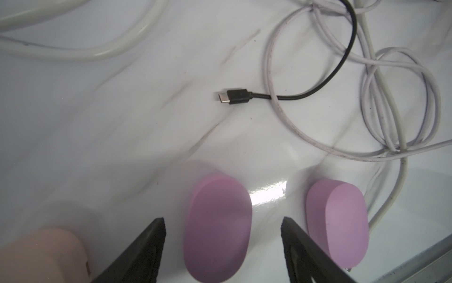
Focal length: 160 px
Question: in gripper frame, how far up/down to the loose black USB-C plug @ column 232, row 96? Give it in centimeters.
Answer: up: 6.0 cm

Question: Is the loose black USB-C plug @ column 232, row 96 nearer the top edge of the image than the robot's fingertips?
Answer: yes

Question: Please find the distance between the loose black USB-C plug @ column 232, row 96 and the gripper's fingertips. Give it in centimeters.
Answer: about 8.3 cm

